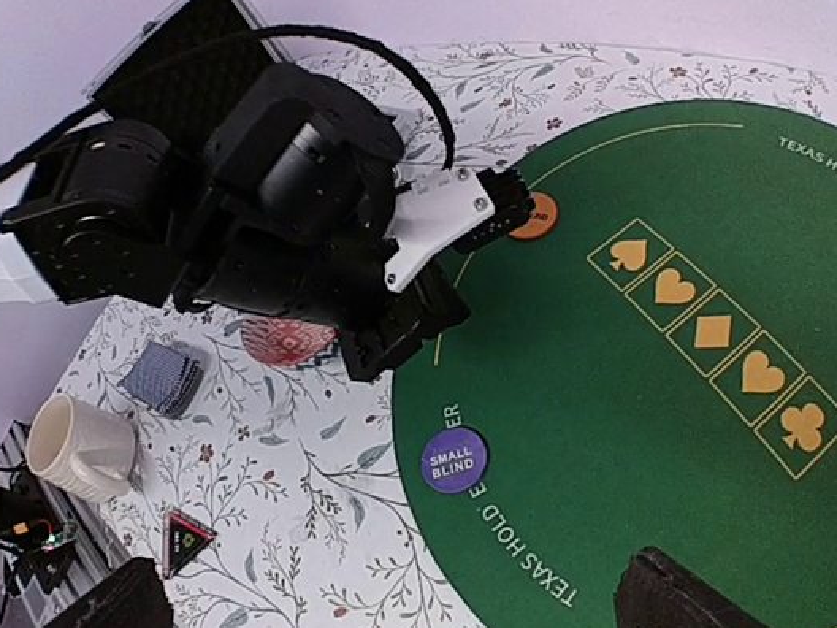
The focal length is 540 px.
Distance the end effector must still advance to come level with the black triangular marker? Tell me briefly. 23.9 cm in the pointing direction.
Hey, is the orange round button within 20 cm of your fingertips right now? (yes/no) No
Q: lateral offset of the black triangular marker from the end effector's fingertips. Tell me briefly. 17.3 cm to the left, approximately.
